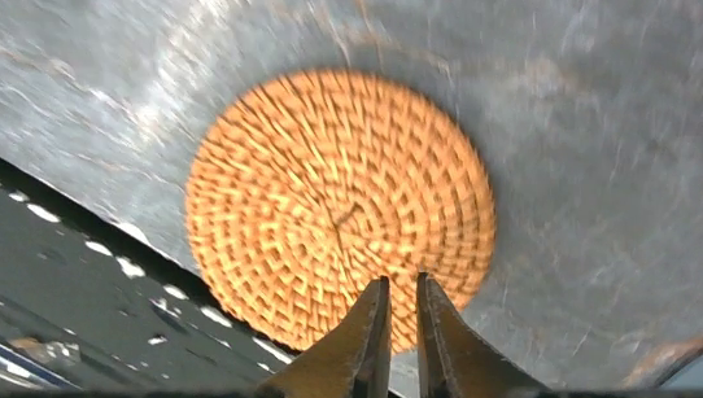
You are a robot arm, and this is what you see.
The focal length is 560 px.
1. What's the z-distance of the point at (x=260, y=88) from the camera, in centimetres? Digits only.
17.3
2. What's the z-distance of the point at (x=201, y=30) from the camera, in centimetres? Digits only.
17.5
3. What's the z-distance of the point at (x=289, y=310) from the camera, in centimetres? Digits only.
19.4
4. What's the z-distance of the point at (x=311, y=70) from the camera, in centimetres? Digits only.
17.4
